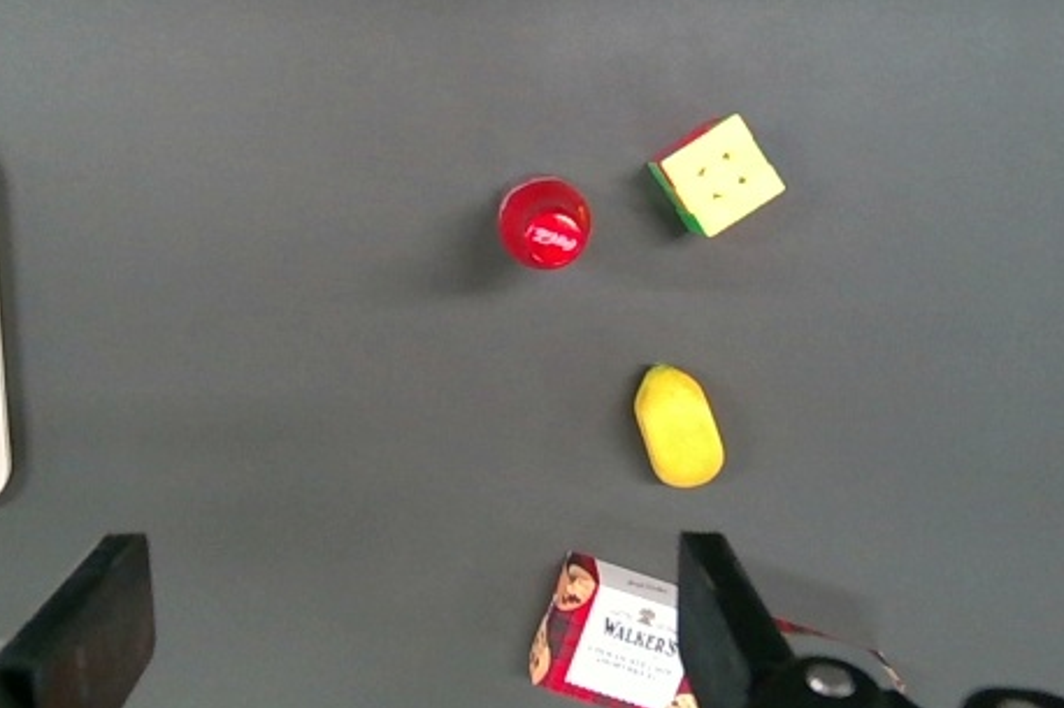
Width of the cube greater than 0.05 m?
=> yes
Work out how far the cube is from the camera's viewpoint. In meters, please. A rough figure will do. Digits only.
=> 0.55
